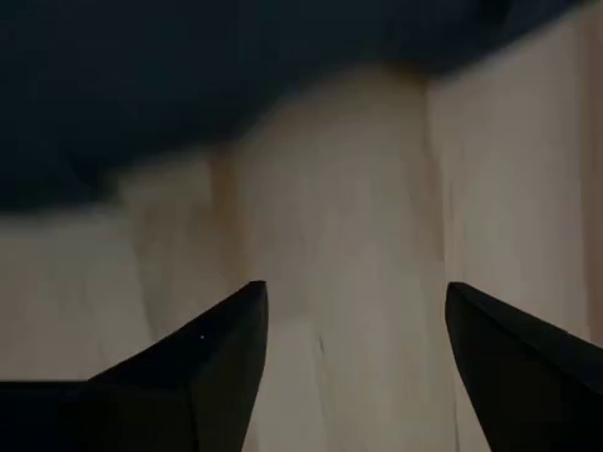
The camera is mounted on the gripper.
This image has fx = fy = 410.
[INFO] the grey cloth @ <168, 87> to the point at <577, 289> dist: 12 in
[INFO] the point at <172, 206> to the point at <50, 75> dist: 4 in
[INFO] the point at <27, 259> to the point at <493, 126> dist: 12 in
